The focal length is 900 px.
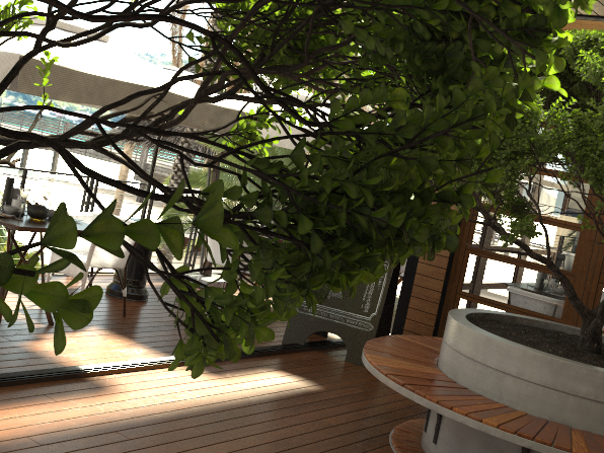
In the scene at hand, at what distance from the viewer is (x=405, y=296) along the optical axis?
926cm

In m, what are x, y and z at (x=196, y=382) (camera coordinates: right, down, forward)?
(-0.71, 1.04, 6.05)

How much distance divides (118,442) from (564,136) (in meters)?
2.70

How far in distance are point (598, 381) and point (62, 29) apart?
424 centimetres

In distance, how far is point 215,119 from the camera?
6.57 m

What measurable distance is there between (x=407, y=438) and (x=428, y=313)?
3.40 metres

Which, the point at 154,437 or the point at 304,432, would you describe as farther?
the point at 304,432

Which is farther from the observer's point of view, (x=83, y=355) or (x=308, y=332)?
(x=308, y=332)

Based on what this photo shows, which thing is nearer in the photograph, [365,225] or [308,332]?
[365,225]

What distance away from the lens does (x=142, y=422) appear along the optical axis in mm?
5031

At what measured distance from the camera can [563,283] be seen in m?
5.41

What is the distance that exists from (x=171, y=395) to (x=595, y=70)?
3.12m

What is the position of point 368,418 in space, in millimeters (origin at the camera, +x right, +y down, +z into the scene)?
(438, 1274, 6139)

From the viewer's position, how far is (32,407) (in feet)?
15.9

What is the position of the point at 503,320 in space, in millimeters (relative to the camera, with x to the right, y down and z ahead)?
(1361, 634, 6252)

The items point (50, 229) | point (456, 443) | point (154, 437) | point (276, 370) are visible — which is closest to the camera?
point (50, 229)

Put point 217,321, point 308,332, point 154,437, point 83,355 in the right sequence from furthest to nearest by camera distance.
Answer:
point 308,332 > point 83,355 > point 154,437 > point 217,321

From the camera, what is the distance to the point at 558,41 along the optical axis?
104 cm

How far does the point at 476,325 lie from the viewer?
575 centimetres

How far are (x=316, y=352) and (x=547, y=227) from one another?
2584 mm

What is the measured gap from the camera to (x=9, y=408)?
477 centimetres

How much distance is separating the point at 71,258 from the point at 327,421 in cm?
553

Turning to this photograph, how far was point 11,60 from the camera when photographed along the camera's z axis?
5069mm
